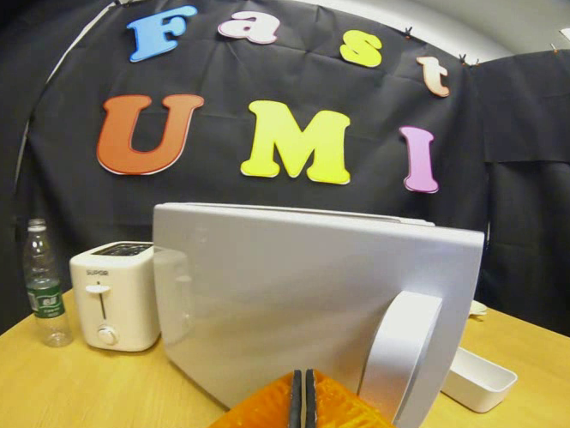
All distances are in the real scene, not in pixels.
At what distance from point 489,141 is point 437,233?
4.076ft

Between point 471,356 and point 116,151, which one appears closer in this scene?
point 471,356

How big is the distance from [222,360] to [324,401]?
143 mm

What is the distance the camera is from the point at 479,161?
0.94 m

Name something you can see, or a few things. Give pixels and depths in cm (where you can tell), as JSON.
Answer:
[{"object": "microwave door", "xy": [302, 300], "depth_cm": 15.4}, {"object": "table", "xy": [96, 421]}, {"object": "white tray", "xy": [478, 378]}, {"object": "bottle", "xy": [45, 284]}]

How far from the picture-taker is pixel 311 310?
14.9cm

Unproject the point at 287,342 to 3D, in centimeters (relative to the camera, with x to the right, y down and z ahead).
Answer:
(0.0, 9.3, 15.9)

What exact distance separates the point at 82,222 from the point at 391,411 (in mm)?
816

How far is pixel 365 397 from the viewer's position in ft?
0.33

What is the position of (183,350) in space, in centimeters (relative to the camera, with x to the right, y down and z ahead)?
(-11.9, 16.6, 25.6)

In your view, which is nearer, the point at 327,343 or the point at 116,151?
the point at 327,343

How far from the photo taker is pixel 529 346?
1.025ft

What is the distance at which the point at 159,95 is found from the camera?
702 mm

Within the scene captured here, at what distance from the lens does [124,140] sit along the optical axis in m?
0.67

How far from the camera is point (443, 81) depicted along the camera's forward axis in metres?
0.96

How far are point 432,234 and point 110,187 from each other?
0.78 m

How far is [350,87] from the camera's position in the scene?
88.6cm

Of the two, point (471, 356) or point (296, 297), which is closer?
point (296, 297)
